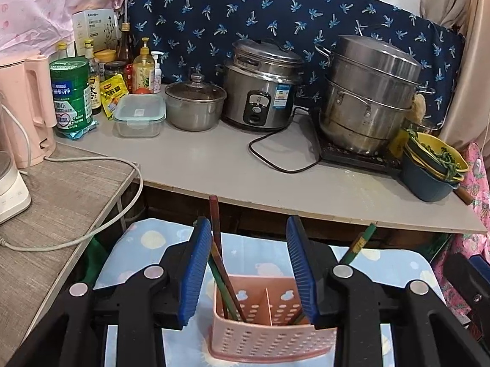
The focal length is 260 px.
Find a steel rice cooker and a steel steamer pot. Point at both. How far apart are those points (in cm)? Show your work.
Steel rice cooker: at (262, 79), depth: about 72.3 cm
Steel steamer pot: at (372, 87), depth: about 61.3 cm
Difference across the image: about 29.0 cm
Depth difference = 72.3 - 61.3 = 11.0 cm
Straight-line distance = sqrt(difference across the image^2 + depth difference^2) = sqrt(29.0^2 + 11.0^2) = 31.0 cm
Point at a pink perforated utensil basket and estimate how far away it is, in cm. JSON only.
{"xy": [302, 338], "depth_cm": 24.0}
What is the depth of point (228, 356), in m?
0.277
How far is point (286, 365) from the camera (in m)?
0.280
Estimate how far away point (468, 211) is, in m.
0.636
